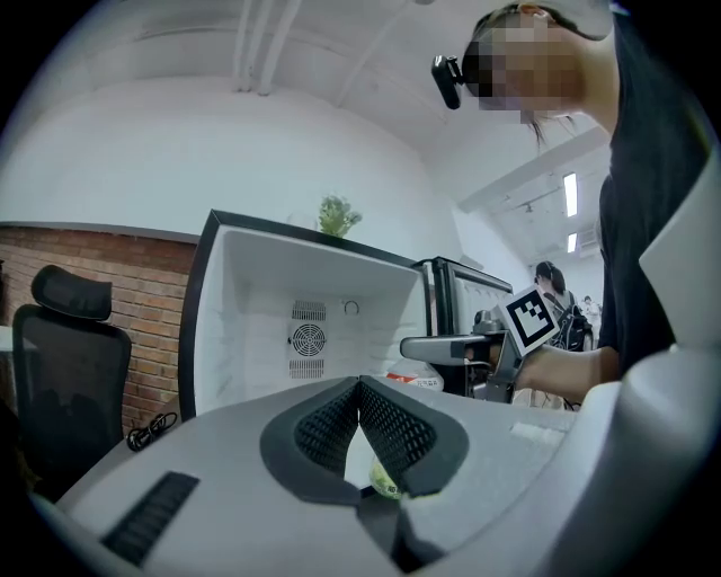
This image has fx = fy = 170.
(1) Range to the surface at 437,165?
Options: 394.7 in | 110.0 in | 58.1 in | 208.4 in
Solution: 58.1 in
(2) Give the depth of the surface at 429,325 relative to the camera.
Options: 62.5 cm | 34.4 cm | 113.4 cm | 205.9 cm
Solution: 34.4 cm
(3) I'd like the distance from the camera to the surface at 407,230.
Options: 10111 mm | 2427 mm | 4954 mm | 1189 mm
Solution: 1189 mm
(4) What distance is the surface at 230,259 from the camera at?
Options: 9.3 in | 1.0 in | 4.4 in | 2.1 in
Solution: 9.3 in
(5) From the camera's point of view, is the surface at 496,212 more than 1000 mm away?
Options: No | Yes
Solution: Yes
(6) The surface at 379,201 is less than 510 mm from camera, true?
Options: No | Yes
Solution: No
